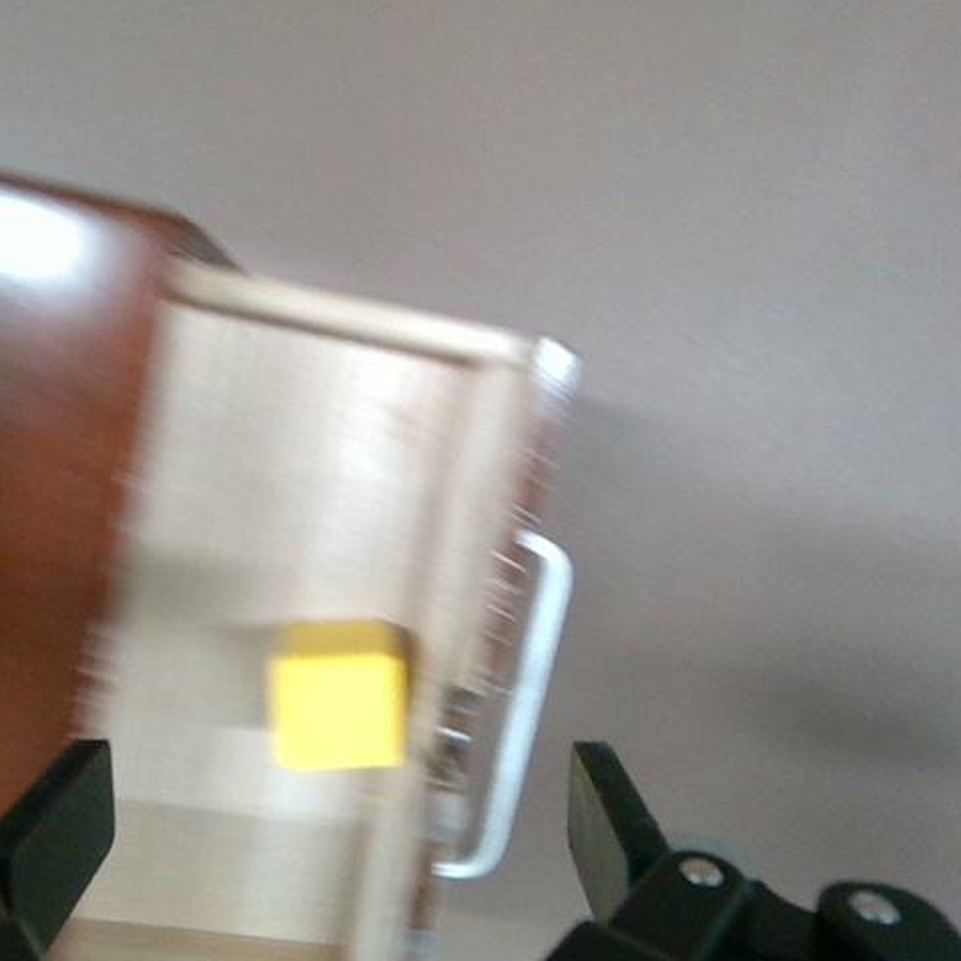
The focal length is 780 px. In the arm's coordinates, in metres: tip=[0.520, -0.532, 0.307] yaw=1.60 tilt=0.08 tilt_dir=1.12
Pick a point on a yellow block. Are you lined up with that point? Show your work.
Yellow block: pixel (336, 671)
Going straight down, the gripper lands at: (339, 587)
Gap right in the picture ≈ -0.002 m
Gap up in the picture ≈ -0.025 m
Picture right, in the arm's axes = (cos(yaw), sin(yaw)) = (cos(1.60), sin(1.60)) = (-0.029, 1.000)
Picture up, in the arm's axes = (-sin(yaw), cos(yaw)) = (-1.000, -0.029)
Move = gap right × picture right + gap up × picture up = -0.002 × (-0.029, 1.000) + (-0.025) × (-1.000, -0.029) = (0.025, -0.001) m
New position = tip + move = (0.520, -0.532) + (0.025, -0.001) = (0.545, -0.533) m
Distance to move = √(0.025² + (-0.001)²) = 0.025 m
Lined up (within 0.02 m)? 0.025 ≥ 0.02, so no
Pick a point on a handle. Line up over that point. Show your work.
Handle: pixel (554, 578)
Going straight down, the gripper lands at: (339, 587)
Gap right in the picture ≈ 0.136 m
Gap up in the picture ≈ -0.038 m
Picture right, in the arm's axes = (cos(yaw), sin(yaw)) = (cos(1.60), sin(1.60)) = (-0.029, 1.000)
Picture up, in the arm's axes = (-sin(yaw), cos(yaw)) = (-1.000, -0.029)
Move = gap right × picture right + gap up × picture up = 0.136 × (-0.029, 1.000) + (-0.038) × (-1.000, -0.029) = (0.034, 0.137) m
New position = tip + move = (0.520, -0.532) + (0.034, 0.137) = (0.554, -0.395) m
Distance to move = √(0.034² + 0.137²) = 0.141 m
Lined up before moving (within 0.02 m)? 0.141 ≥ 0.02, so no
